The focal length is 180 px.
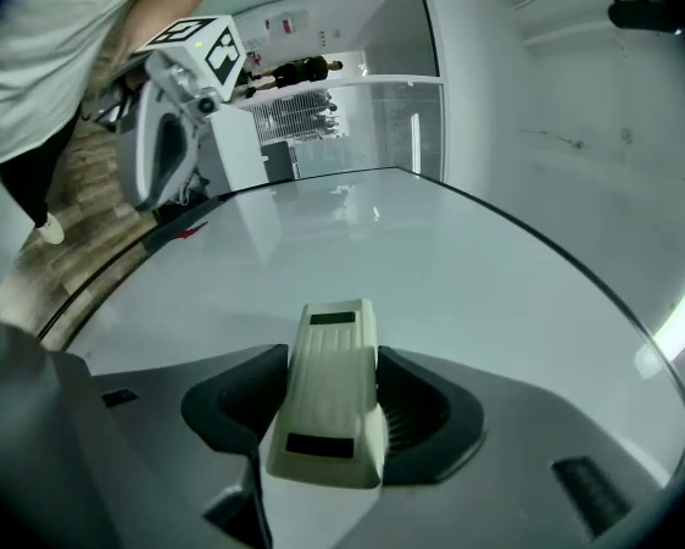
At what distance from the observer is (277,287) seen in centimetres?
23.0

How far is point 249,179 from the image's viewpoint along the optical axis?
115.3 cm

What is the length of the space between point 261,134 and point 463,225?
68.15 inches

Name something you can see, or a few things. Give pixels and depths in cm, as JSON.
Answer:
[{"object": "cream eraser", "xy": [329, 391], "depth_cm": 8.5}]

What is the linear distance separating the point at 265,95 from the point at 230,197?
3.444 feet

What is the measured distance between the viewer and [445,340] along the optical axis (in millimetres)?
144

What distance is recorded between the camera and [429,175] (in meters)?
1.526

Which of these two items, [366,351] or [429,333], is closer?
[366,351]

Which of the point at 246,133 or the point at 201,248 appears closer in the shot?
the point at 201,248

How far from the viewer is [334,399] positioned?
0.266ft

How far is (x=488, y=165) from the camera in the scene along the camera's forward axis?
145.9cm

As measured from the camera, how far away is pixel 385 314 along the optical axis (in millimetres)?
178

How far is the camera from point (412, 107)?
117.3cm

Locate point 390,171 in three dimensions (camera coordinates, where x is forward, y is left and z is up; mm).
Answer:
(788, -233, 488)

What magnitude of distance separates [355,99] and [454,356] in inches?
70.94

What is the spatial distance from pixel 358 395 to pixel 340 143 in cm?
174.1

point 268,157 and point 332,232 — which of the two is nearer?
point 332,232

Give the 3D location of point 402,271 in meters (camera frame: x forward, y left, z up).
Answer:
(0.224, -0.075, 0.003)
